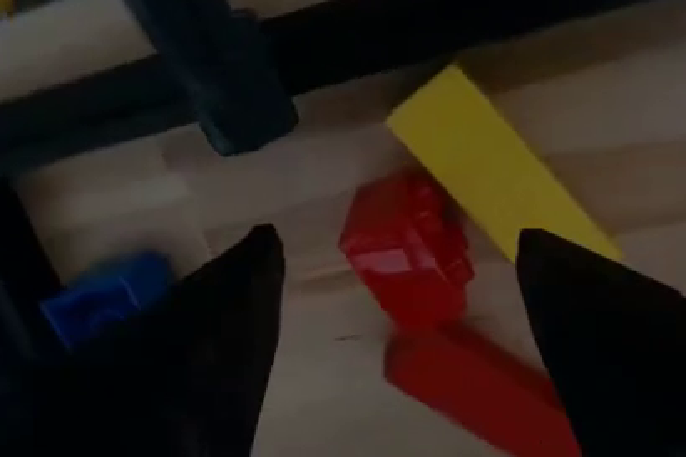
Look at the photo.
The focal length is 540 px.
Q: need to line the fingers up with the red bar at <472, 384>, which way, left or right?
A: right
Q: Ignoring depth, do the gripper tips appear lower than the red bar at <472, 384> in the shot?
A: nope
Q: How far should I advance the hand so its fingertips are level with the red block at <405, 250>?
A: 1.1 in
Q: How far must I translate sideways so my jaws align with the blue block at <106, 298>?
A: left by 3.4 in
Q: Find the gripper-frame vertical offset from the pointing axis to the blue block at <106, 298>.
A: down by 1.6 in
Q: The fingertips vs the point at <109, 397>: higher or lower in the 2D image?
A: higher
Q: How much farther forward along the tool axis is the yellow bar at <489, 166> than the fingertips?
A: 1.4 in
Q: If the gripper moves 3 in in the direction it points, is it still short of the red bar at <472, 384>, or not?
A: nope
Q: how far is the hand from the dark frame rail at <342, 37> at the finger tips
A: 2.2 in
